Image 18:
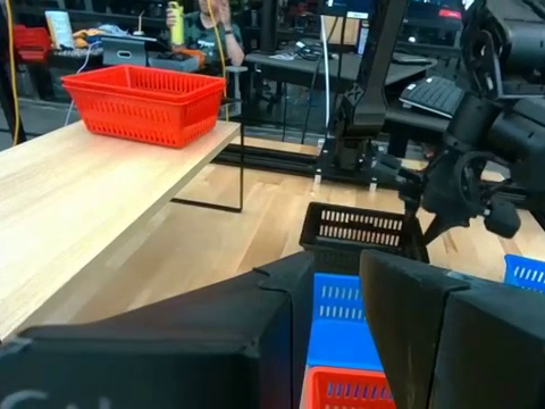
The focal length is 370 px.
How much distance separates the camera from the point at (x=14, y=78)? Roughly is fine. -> Close to 261 cm.
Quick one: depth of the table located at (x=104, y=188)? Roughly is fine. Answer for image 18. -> Maybe 35 cm.
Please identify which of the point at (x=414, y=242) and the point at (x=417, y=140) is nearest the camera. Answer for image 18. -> The point at (x=414, y=242), I think.
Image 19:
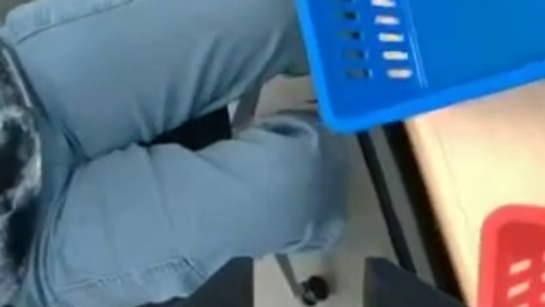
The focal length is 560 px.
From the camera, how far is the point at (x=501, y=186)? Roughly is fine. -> It's about 21 cm away.
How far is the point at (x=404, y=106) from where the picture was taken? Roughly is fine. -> Estimated at 17 cm.
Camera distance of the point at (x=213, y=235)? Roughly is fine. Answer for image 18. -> Roughly 56 cm.
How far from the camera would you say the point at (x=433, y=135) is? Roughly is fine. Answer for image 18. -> Roughly 97 cm from the viewpoint.
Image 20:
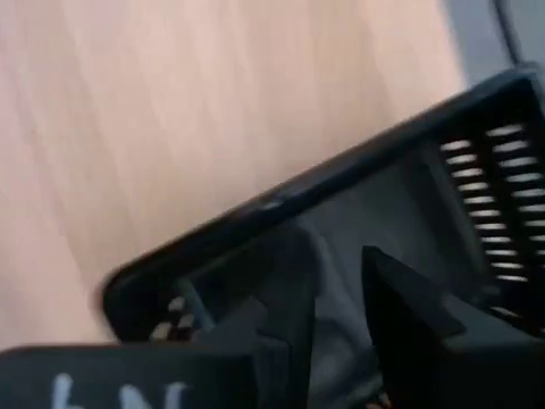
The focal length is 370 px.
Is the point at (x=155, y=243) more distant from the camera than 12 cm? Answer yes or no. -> yes
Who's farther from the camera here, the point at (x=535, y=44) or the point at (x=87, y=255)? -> The point at (x=535, y=44), by depth.
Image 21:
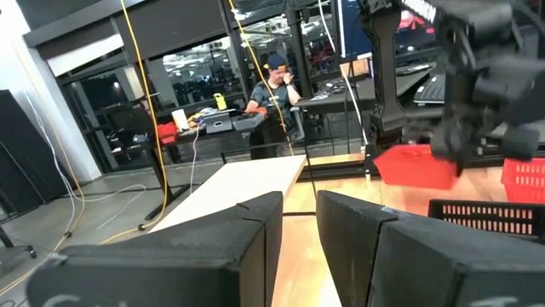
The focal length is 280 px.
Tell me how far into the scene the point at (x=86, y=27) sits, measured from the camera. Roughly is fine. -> I'd say 339 cm.
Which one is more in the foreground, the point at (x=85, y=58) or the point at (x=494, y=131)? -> The point at (x=494, y=131) sits closer.
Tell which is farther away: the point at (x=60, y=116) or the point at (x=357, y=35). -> My answer is the point at (x=60, y=116).
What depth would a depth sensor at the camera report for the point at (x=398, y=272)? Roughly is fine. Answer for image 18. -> 8 cm or so.
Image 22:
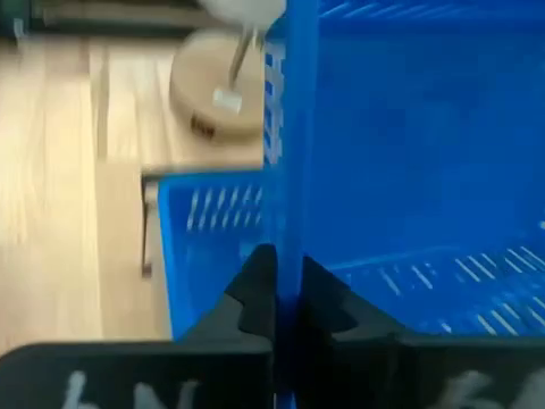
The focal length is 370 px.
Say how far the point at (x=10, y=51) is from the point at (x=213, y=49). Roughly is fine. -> Somewhere around 23 cm.
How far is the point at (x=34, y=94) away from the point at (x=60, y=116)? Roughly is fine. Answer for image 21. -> Approximately 39 cm.
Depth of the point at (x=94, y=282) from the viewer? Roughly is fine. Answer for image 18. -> 46 cm.
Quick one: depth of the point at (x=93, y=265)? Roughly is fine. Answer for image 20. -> The camera is 27 cm from the point at (x=93, y=265).
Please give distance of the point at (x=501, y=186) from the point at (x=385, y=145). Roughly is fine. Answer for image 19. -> 5 cm
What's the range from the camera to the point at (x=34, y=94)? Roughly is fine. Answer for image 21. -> About 368 cm from the camera.
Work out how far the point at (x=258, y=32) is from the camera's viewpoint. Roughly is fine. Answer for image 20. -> 31 cm or so.
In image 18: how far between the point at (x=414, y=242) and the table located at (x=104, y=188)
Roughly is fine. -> They're about 37 cm apart.
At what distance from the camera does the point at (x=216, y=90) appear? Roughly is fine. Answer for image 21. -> Its depth is about 343 cm.
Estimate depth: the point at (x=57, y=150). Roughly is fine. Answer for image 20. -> Looks like 27 cm.
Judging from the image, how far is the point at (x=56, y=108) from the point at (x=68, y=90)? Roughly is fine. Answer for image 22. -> It's about 3 cm.
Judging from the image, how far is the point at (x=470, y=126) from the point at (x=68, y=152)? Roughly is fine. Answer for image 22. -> I'd say 36 cm.
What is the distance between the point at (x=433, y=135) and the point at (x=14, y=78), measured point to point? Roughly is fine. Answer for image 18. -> approx 280 cm
